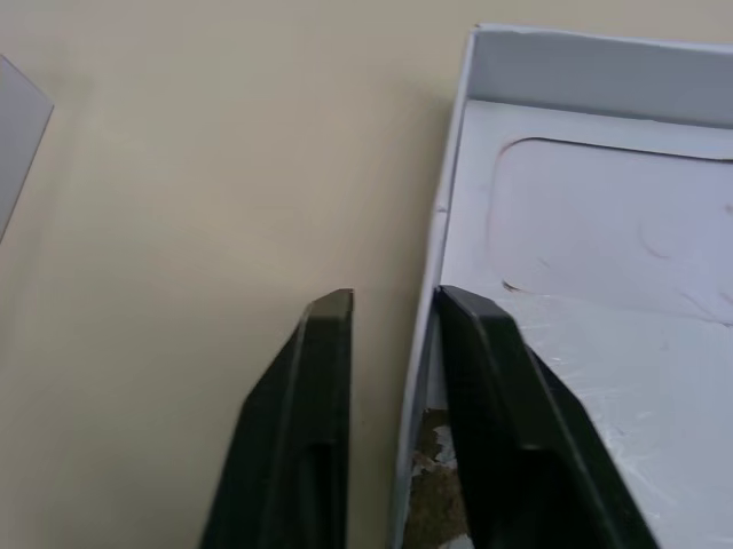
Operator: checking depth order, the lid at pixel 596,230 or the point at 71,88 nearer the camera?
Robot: the lid at pixel 596,230
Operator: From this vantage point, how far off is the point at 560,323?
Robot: approx. 4.2 inches
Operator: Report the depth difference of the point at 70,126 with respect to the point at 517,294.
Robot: approx. 1.5 inches
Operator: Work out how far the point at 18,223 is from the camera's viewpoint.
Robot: approx. 5.3 inches
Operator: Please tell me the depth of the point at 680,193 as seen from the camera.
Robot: approx. 4.6 inches
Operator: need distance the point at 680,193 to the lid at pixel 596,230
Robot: approx. 1.0 inches
